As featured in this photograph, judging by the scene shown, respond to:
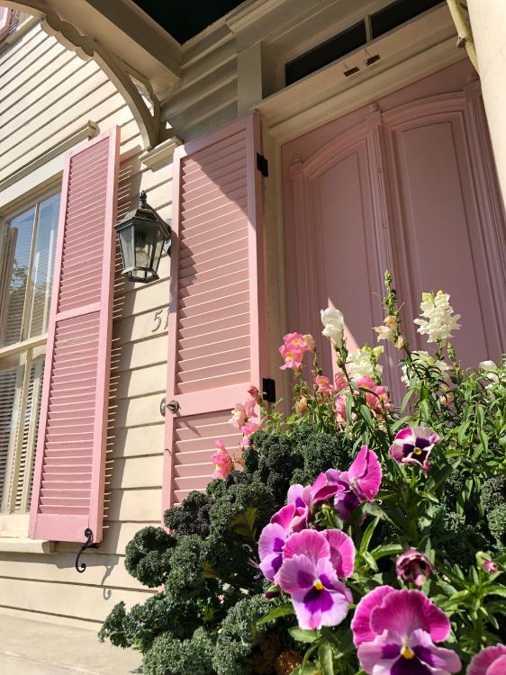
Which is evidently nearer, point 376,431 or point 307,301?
point 376,431

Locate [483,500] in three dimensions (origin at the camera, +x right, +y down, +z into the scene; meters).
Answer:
(0.46, 0.32, 1.07)

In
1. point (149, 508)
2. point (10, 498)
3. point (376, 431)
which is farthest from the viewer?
point (10, 498)

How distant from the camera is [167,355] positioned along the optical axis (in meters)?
3.01

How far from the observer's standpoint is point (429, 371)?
1410 millimetres

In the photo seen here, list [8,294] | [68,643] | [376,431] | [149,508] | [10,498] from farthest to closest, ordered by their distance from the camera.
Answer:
[8,294], [10,498], [149,508], [68,643], [376,431]

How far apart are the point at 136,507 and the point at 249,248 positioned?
149cm

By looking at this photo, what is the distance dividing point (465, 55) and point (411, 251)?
36.7 inches

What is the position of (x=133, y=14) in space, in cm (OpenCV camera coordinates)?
(-70, -190, 318)

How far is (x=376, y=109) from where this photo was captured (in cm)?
272

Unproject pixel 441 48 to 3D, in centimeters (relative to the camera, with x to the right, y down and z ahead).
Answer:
(87, -134, 249)

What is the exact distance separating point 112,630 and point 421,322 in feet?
3.43

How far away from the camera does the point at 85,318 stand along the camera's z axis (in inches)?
132

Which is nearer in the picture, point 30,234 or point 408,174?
point 408,174

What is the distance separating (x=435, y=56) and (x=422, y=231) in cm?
85

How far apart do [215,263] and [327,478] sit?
1.97 m

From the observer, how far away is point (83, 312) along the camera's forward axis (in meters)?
3.37

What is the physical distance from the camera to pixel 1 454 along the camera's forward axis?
13.4ft

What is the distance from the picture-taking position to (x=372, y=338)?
2.46 metres

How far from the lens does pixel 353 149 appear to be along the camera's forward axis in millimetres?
2777

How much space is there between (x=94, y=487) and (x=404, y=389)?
175 cm

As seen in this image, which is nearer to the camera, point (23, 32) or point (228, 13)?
point (228, 13)

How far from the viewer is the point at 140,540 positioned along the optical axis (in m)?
1.31
